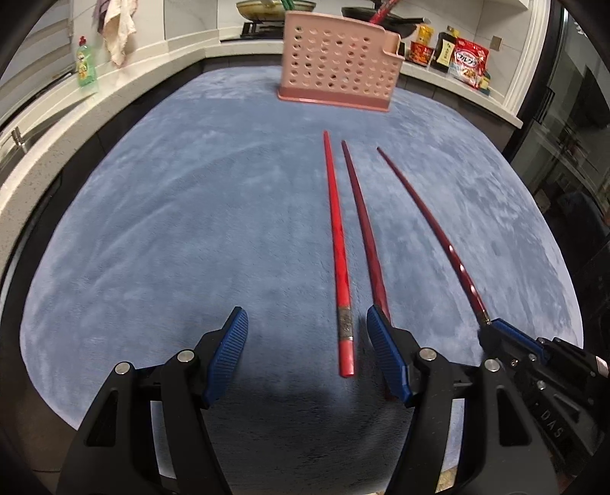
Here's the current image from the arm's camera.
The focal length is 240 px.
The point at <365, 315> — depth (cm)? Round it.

13 cm.

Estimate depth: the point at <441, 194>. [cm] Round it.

21 cm.

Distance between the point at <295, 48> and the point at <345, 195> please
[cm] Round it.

24 cm.

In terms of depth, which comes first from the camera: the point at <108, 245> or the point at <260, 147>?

The point at <108, 245>.

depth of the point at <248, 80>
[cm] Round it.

36 cm.

